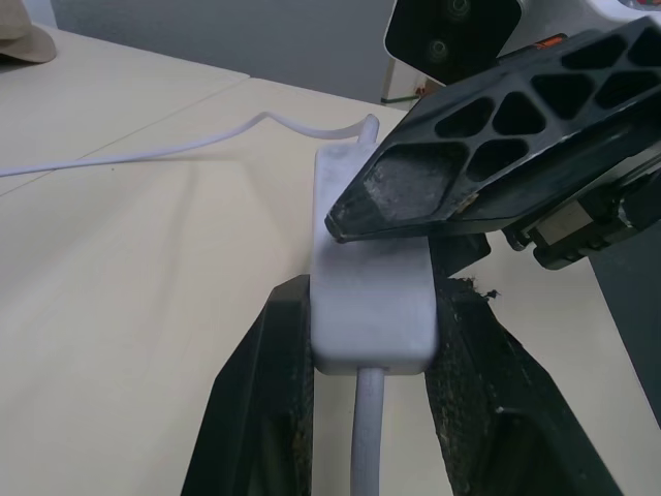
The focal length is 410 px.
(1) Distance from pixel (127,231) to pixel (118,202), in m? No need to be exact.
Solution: 0.04
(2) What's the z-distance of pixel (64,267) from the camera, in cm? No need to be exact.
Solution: 22
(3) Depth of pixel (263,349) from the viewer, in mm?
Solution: 67
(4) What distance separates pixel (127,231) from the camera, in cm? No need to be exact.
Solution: 25
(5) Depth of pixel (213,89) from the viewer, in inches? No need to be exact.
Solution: 20
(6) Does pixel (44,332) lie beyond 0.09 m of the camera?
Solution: Yes
